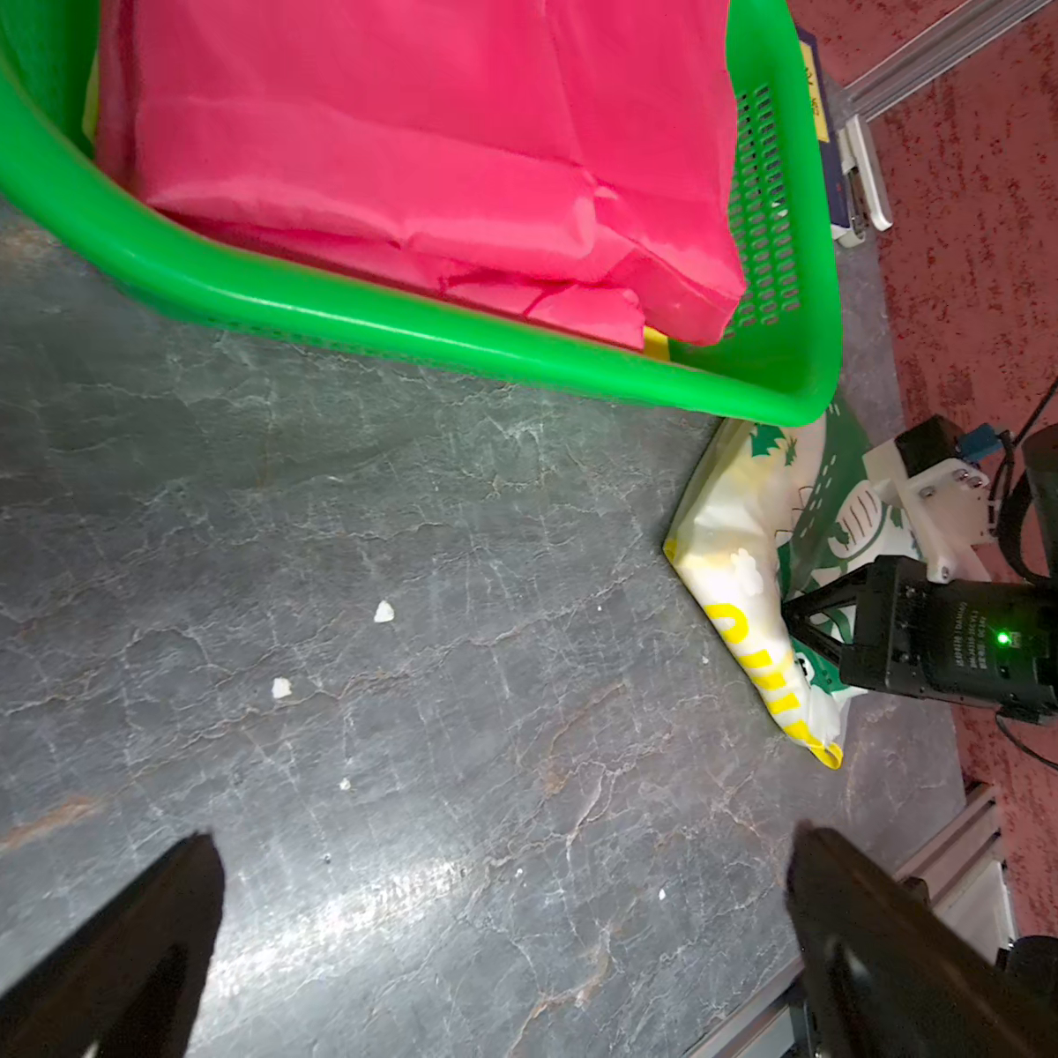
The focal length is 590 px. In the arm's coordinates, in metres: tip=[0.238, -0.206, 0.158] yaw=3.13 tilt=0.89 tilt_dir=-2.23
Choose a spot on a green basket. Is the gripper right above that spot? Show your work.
Green basket: at (362, 320)
Where the gripper would land: (255, 747)
Offset right in the picture ≈ -0.007 m (as if seen from straight overhead; perspective puts the point's pixel right of the landing spot)
Offset up in the picture ≈ 0.110 m
Picture right, in the arm's axes = (cos(yaw), sin(yaw)) = (cos(3.13), sin(3.13)) = (-1.000, 0.012)
Picture up, in the arm's axes = (-sin(yaw), cos(yaw)) = (-0.012, -1.000)
Move = offset right × picture right + offset up × picture up = -0.007 × (-1.000, 0.012) + 0.110 × (-0.012, -1.000) = (0.006, -0.110) m
Goal = tip + move = (0.238, -0.206) + (0.006, -0.110) = (0.244, -0.316) m
Length of the move = √(0.006² + (-0.110)²) = 0.110 m
Lined up (within 0.02 m)? 0.110 ≥ 0.02, so no
